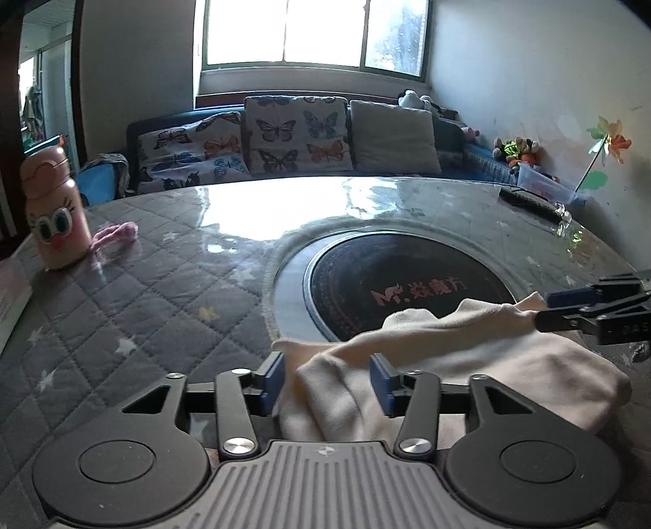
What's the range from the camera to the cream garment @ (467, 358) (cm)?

Roughly 20.7 cm.

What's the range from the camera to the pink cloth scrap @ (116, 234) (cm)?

Roughly 30.8 cm.

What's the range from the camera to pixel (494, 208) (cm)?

Roughly 52.3 cm.

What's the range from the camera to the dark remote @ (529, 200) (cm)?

Roughly 56.5 cm.

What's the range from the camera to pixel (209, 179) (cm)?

Roughly 136.7 cm.

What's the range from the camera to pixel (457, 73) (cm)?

Roughly 198.3 cm.

